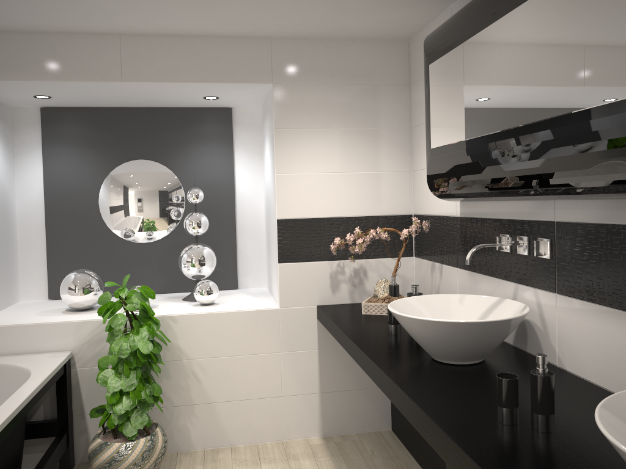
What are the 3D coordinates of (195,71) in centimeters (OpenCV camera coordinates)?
(-71, -88, 327)

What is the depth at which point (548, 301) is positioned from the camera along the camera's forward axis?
2.12 metres

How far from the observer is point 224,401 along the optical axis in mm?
3345

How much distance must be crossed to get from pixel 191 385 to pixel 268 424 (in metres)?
0.55

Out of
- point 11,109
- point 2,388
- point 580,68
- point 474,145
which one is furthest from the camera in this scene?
point 11,109

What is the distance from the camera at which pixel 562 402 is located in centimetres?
171

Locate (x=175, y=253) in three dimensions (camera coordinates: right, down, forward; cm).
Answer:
(-103, 28, 407)

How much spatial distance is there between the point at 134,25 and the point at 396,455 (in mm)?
2903

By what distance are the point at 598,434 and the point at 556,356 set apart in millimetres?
626

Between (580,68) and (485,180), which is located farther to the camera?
(485,180)

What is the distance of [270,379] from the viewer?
11.1ft

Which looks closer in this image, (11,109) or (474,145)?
(474,145)

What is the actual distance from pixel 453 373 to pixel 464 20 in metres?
1.41

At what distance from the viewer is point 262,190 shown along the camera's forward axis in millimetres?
4204

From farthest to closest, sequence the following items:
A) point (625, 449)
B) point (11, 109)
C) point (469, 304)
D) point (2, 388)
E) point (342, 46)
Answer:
point (11, 109), point (342, 46), point (2, 388), point (469, 304), point (625, 449)

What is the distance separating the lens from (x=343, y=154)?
345cm

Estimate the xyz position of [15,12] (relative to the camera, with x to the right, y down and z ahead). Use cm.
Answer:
(-154, -106, 280)

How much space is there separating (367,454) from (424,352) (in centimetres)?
123

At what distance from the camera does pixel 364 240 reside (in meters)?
3.48

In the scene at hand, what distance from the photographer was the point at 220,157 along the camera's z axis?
13.5 ft

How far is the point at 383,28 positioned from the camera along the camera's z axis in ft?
10.6

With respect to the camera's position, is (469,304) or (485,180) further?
(469,304)

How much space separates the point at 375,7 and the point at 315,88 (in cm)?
69
